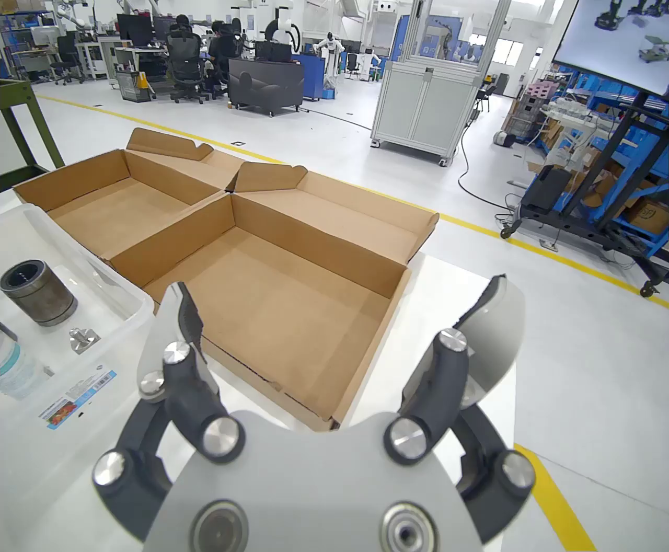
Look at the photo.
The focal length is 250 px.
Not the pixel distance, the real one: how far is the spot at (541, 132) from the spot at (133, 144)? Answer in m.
The distance is about 5.30 m.
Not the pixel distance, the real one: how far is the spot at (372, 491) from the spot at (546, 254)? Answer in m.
The distance is about 2.27 m.
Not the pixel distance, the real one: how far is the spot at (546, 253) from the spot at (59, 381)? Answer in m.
The distance is about 2.34 m.
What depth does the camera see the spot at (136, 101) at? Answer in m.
Maybe 3.60 m.
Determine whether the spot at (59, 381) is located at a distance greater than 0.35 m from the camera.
nope
